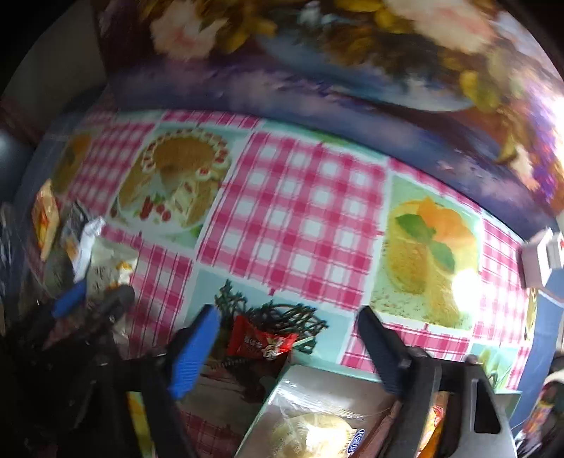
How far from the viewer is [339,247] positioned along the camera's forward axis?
0.15 metres

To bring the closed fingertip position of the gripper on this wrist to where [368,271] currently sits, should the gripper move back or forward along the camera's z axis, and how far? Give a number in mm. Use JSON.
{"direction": "forward", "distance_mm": 19}

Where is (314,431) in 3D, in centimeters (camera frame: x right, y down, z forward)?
(1.7, 10.7, 9.2)

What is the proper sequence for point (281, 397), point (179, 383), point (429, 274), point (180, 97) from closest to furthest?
point (179, 383) → point (281, 397) → point (429, 274) → point (180, 97)

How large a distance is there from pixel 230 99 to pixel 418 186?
0.19m

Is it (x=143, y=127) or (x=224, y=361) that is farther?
(x=143, y=127)

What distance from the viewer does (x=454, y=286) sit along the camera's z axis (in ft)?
0.47

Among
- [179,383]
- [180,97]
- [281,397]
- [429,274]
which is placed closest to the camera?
[179,383]

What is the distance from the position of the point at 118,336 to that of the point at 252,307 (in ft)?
0.40

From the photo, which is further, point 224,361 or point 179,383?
point 224,361

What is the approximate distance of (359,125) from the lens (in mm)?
154

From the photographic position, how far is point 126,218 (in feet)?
0.53

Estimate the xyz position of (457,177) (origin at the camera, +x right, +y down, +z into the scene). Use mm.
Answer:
(163, -67, 149)

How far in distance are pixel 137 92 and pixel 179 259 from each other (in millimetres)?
223

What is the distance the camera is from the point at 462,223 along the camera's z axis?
0.15 metres

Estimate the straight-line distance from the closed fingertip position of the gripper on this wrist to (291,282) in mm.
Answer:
23

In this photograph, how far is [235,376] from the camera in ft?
0.44

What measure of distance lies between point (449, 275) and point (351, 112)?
0.524ft

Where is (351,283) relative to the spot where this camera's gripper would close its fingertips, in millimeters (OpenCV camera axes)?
(45, -11, 17)

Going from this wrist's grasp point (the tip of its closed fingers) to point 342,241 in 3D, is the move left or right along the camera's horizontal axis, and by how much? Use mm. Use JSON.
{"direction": "right", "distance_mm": 40}

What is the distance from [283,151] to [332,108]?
0.186 feet

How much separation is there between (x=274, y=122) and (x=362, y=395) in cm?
24.2

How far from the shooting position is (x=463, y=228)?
154mm

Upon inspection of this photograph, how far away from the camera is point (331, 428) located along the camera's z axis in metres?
0.09

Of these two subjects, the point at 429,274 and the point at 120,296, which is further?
the point at 429,274

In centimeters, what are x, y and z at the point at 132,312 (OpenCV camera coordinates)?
(-13.1, 5.5, 14.4)

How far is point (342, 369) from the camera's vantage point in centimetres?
11.8
